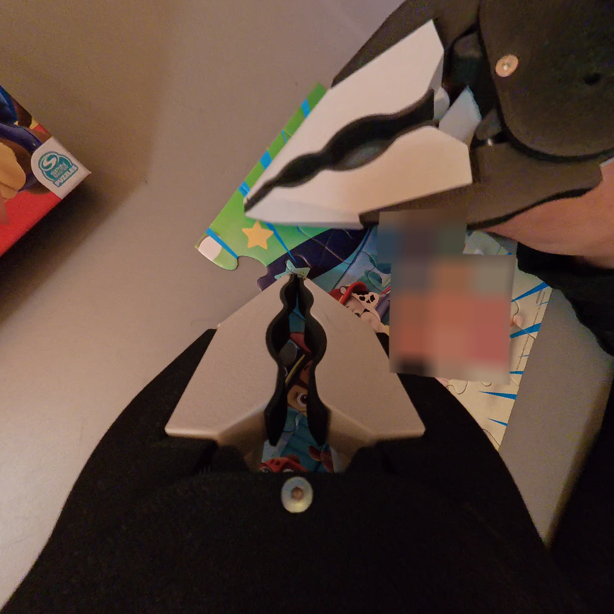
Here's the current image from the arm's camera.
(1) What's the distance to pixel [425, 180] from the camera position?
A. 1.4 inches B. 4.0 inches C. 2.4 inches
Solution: B
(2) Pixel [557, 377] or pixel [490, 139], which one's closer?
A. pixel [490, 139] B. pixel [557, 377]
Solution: A
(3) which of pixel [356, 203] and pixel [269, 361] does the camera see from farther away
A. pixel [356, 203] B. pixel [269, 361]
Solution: A
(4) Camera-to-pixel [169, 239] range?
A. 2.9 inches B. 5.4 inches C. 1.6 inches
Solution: B
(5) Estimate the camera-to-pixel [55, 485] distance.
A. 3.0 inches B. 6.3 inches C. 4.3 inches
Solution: C
